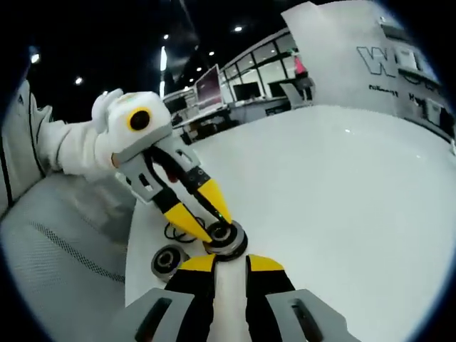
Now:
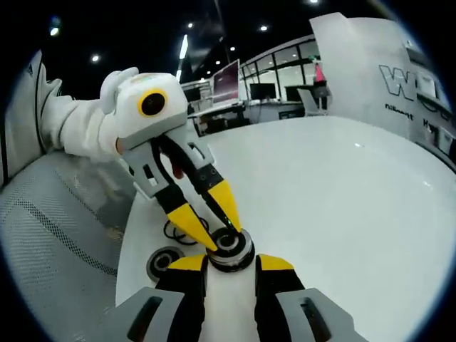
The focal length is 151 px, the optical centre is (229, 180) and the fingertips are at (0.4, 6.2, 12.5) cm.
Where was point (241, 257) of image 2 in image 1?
[234, 245]
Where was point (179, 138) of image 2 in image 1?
[167, 147]
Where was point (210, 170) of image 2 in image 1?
[197, 171]
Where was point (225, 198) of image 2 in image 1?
[214, 194]
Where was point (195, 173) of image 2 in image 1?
[185, 175]
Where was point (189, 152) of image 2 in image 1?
[177, 158]
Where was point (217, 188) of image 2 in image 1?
[206, 186]
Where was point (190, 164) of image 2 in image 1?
[179, 169]
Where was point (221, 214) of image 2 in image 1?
[211, 208]
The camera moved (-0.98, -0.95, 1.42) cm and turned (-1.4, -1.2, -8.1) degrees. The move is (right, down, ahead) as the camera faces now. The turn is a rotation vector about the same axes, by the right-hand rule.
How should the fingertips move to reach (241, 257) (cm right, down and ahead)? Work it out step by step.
In image 1: (234, 245)
Lens distortion: too large to triangulate
Estimated depth ≈ 11.3 cm
Right of the camera ≈ 0.9 cm
Down from the camera ≈ 6.4 cm
Offset = (right, down, depth) - fingertips = (0.9, 6.4, 11.3) - (0.4, 6.2, 12.5) = (0.5, 0.2, -1.2) cm
Between the fingers? yes
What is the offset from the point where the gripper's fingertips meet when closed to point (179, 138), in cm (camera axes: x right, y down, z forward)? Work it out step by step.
In image 1: (167, 147)
Lens distortion: small
Corrected for the turn = (167, 147) rotated by (1.4, 1.2, 8.1) degrees = (176, 135)
Shift in x = 176 - 179 = -3 px, too small to triangulate
Estimated depth ≈ 13.7 cm
Right of the camera ≈ -4.9 cm
Down from the camera ≈ -4.0 cm
Offset = (right, down, depth) - fingertips = (-4.9, -4.0, 13.7) - (0.4, 6.2, 12.5) = (-5.3, -10.2, 1.2) cm
Between the fingers? no
